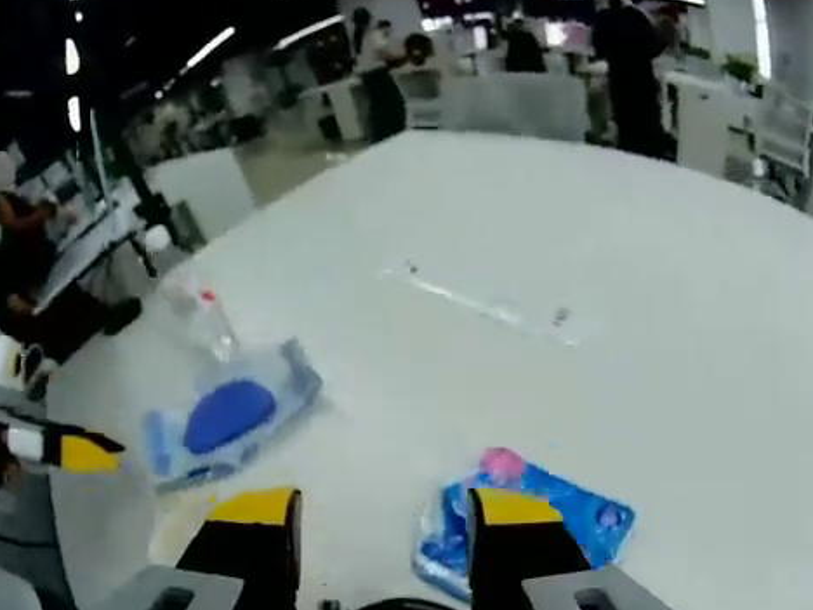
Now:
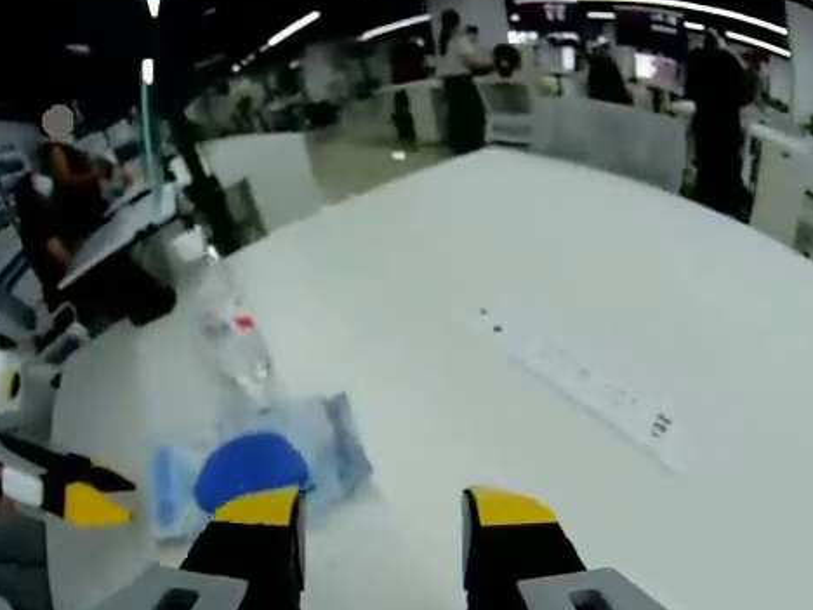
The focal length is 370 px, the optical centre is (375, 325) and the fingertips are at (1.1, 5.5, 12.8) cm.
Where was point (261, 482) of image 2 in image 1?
[237, 422]
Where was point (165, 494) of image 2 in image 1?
[159, 449]
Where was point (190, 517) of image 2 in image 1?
[184, 462]
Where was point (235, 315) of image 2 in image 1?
[200, 289]
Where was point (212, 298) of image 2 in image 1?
[181, 279]
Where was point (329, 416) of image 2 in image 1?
[285, 355]
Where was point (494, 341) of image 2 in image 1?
[426, 289]
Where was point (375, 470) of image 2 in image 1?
[325, 382]
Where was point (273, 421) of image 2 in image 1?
[241, 370]
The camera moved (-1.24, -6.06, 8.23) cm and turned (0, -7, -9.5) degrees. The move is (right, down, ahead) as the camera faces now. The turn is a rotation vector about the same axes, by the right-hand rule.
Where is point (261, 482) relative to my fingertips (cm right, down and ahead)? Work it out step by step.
Match in image 1: (237, 422)
Lens distortion: too large to triangulate
Estimated depth ~ 27.7 cm
Right of the camera ~ -9.5 cm
Down from the camera ~ 13.1 cm
Offset = (right, down, depth) - fingertips = (-9.5, 13.1, 27.7) - (1.1, 5.5, 12.8) = (-10.6, 7.6, 14.9) cm
Is that point where the fingertips would close? no
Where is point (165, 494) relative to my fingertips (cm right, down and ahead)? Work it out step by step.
Match in image 1: (159, 449)
Lens distortion: too large to triangulate
Estimated depth ~ 27.1 cm
Right of the camera ~ -19.1 cm
Down from the camera ~ 15.4 cm
Offset = (right, down, depth) - fingertips = (-19.1, 15.4, 27.1) - (1.1, 5.5, 12.8) = (-20.2, 9.9, 14.3) cm
Is that point where the fingertips would close? no
